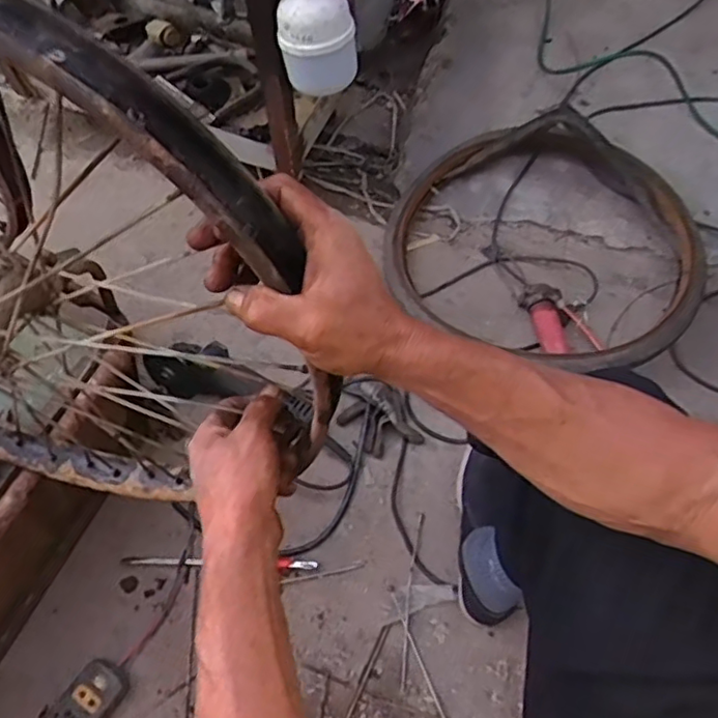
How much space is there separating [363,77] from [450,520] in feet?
3.43

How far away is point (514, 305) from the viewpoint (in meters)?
1.21

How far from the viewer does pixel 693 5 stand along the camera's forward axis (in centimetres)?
161.6

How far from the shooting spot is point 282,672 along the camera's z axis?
38.7 centimetres

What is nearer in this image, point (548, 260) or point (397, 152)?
point (548, 260)

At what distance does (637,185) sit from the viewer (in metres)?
1.34

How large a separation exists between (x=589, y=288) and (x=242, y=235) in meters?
1.04

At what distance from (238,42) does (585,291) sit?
895 mm

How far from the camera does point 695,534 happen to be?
0.41 metres

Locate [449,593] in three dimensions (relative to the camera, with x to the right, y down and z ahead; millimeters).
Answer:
(129, 334, 909)

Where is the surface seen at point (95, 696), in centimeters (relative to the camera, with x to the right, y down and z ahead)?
(-33.0, 42.4, 80.0)

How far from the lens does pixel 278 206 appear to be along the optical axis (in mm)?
362

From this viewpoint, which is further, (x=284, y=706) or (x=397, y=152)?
(x=397, y=152)

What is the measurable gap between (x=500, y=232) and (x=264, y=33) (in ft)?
1.97

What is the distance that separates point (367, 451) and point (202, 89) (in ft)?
2.67

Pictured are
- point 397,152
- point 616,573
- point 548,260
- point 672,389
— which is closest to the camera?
point 616,573

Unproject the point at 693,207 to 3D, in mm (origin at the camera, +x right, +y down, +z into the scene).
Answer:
(710, -321, 1352)

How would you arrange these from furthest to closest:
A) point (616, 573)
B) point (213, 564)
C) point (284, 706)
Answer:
point (616, 573) → point (213, 564) → point (284, 706)

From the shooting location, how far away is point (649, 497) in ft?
1.35

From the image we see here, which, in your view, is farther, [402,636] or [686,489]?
[402,636]

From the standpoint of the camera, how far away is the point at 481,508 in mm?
870

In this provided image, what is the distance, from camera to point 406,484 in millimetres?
1007

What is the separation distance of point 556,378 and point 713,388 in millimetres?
904
